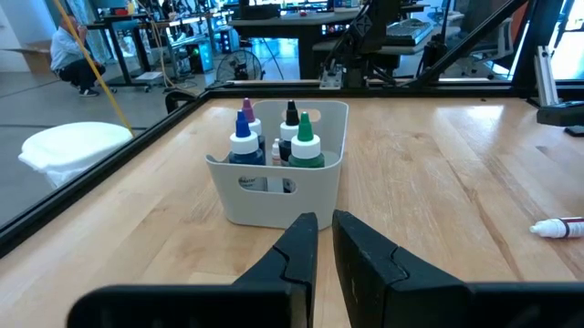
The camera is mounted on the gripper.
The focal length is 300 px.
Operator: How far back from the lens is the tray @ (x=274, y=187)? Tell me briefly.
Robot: About 31 cm from the camera.
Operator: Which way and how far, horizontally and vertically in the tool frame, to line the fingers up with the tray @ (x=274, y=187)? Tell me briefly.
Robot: Shift 3 cm to the left and 7 cm down.
